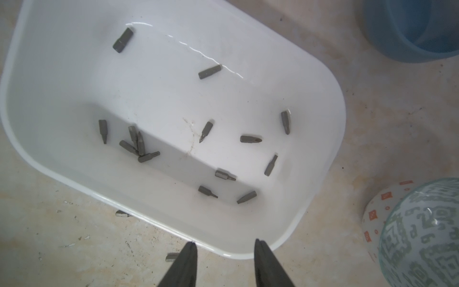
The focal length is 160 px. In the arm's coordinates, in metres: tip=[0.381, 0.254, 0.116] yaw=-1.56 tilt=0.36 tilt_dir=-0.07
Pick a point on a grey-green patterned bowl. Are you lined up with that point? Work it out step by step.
Grey-green patterned bowl: at (407, 253)
Where the gripper would land: (225, 185)
Offset right in the image: about 0.153 m
Offset up in the image: about -0.035 m
Image right, in the arm's axes = (cos(yaw), sin(yaw)) = (cos(-1.56), sin(-1.56)) = (0.011, -1.000)
Image up, in the arm's axes = (-sin(yaw), cos(yaw)) = (1.000, 0.011)
Move = offset right * image right + offset up * image up = 0.153 * (0.011, -1.000) + (-0.035) * (1.000, 0.011) = (-0.033, -0.153) m
New position = tip + move = (0.381, 0.254) + (-0.033, -0.153) = (0.348, 0.101) m
Distance to move = sqrt((-0.033)^2 + (-0.153)^2) = 0.157 m
Lined up (within 0.02 m)? 0.157 >= 0.02, so no
